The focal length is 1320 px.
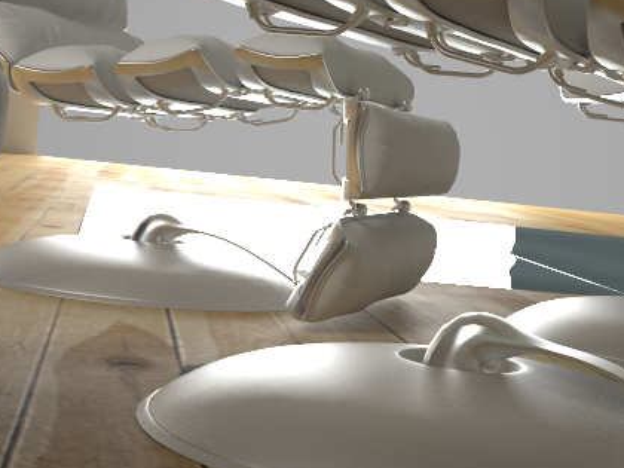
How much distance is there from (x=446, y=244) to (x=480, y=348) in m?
2.51

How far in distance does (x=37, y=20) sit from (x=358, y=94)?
0.48m

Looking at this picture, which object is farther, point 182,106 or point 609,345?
point 182,106

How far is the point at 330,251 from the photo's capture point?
1682 millimetres

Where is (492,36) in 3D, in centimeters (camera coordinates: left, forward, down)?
(-15, 107, -16)

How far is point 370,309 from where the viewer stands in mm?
2003

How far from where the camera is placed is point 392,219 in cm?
201

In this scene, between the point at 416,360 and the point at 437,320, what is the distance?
78 cm

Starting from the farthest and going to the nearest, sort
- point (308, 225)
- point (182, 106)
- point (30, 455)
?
1. point (308, 225)
2. point (182, 106)
3. point (30, 455)

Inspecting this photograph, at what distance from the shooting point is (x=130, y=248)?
193cm

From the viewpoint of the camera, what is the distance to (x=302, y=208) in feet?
15.4

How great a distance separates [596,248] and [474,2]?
3361 millimetres

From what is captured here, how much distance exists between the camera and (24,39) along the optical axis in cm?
183

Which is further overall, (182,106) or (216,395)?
(182,106)

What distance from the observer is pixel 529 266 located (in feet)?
10.3

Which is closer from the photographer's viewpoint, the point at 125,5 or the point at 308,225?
the point at 125,5

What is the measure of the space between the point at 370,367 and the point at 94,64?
2.69ft

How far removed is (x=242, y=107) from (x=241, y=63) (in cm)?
41

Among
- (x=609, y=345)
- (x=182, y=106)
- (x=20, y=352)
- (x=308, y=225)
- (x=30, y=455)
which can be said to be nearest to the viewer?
(x=30, y=455)

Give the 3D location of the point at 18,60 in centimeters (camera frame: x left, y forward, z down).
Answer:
(40, 181, -24)

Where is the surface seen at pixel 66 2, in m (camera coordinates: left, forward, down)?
(0.39, 2.10, -0.37)

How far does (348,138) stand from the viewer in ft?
5.49

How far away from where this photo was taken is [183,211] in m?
3.83
